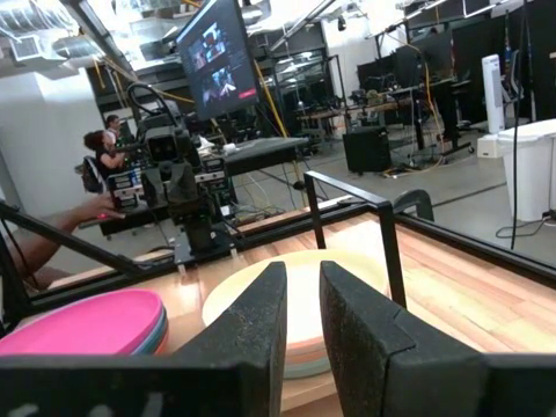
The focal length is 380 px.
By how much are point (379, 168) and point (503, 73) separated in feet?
4.991

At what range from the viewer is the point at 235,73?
4.168 ft

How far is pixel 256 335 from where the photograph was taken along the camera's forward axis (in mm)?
64

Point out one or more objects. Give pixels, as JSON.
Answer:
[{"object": "person", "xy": [77, 216]}]

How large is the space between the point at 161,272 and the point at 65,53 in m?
4.631

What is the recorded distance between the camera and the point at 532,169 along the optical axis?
2371 millimetres

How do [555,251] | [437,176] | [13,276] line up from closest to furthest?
[13,276] → [555,251] → [437,176]

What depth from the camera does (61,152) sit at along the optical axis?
172.59 inches

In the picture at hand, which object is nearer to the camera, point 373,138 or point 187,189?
point 187,189

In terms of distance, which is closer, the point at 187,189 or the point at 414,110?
the point at 187,189

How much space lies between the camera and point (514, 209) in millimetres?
2300

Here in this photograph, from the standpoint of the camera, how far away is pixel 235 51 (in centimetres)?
122.5

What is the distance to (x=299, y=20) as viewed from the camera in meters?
4.546

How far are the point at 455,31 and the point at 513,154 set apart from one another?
2372mm

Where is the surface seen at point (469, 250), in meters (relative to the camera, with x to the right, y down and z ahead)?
(0.275, 0.061, 0.539)

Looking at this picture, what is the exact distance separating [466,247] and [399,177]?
356.6cm

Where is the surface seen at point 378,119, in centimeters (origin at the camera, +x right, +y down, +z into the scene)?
(117.6, -104.1, 442.6)

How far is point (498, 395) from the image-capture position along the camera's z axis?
0.121ft
